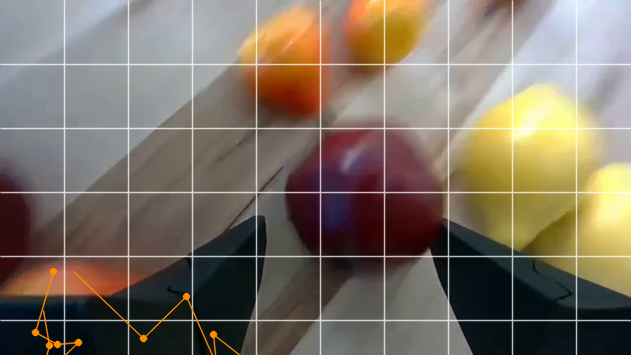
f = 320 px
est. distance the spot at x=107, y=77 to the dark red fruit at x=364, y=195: 9.9 centimetres
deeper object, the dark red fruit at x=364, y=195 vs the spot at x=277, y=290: the spot at x=277, y=290
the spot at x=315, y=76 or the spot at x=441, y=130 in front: the spot at x=315, y=76
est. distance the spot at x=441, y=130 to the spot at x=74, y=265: 14.1 centimetres
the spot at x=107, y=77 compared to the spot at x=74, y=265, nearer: the spot at x=74, y=265
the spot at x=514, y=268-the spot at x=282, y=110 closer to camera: the spot at x=514, y=268
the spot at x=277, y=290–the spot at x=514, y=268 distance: 7.4 centimetres
